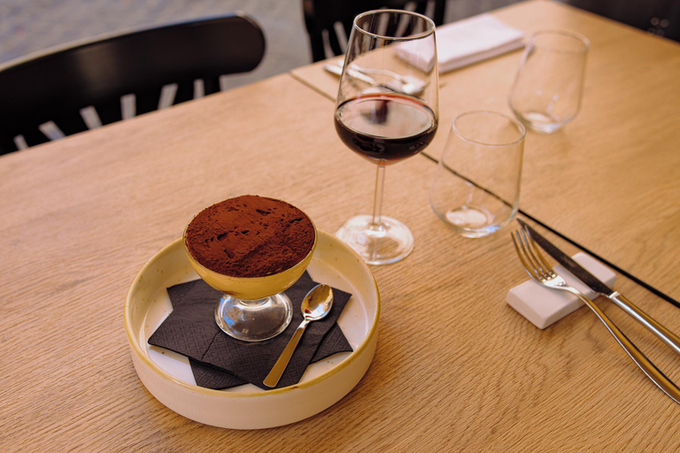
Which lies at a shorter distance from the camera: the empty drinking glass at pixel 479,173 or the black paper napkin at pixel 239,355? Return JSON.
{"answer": "black paper napkin"}
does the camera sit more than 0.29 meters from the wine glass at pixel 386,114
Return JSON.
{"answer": true}
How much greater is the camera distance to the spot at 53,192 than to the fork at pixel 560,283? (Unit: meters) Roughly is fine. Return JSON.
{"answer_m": 0.10}
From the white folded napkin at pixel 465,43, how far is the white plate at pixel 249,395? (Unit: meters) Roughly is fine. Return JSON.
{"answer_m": 0.64}
